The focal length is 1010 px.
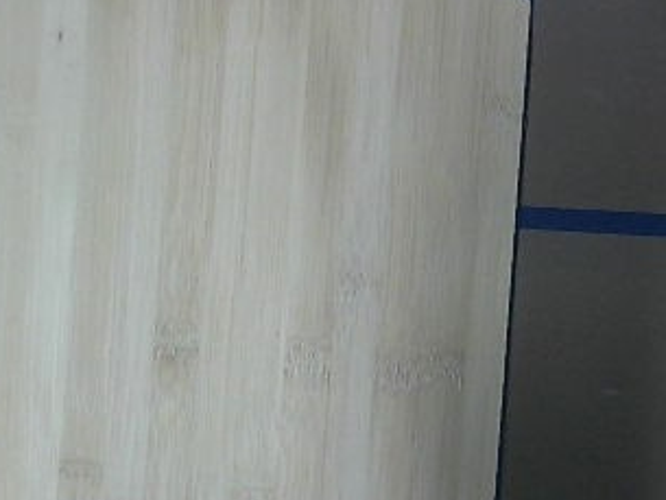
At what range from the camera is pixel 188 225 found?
0.438 m

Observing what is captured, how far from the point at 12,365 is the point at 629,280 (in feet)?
0.893

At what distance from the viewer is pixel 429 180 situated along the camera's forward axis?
0.431m

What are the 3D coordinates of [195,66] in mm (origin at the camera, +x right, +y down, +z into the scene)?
(-59, -79, 431)

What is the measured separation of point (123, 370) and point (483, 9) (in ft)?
0.721

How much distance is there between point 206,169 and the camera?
1.428 feet

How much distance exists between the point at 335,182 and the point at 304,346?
7.2 cm

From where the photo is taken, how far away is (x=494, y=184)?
43.0 cm

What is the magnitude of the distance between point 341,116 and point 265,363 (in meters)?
0.112

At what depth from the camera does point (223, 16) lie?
1.404 ft

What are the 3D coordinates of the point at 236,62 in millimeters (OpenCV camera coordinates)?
(-41, -81, 430)

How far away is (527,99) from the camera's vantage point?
43.6 centimetres

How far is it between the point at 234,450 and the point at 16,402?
9.9 cm

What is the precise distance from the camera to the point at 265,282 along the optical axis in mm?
440

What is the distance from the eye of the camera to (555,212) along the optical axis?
438mm

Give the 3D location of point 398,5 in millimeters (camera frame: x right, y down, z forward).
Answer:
(28, -104, 423)

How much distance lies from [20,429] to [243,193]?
0.144 meters

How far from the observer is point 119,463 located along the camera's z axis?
0.452 m
